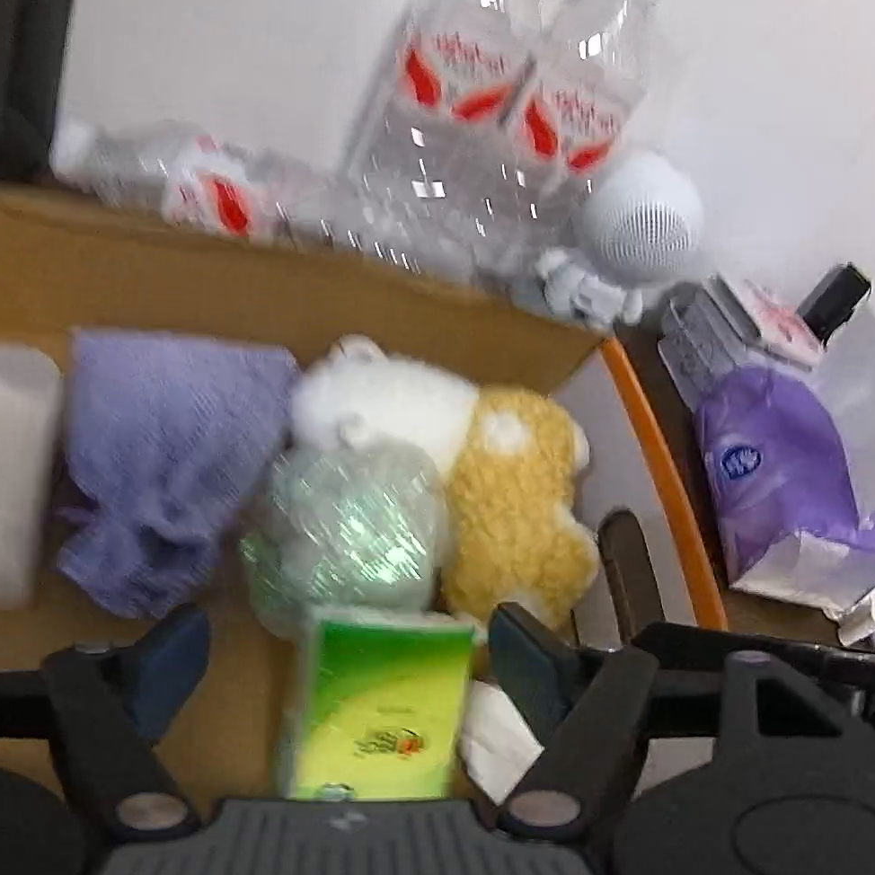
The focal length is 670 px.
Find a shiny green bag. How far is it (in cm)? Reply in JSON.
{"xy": [350, 541], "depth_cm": 19.9}
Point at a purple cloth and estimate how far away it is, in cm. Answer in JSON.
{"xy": [166, 469], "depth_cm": 19.5}
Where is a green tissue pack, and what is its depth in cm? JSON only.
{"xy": [377, 716], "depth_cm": 17.8}
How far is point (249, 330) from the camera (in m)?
0.276
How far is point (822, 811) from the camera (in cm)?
4.9
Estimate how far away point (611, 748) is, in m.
0.070
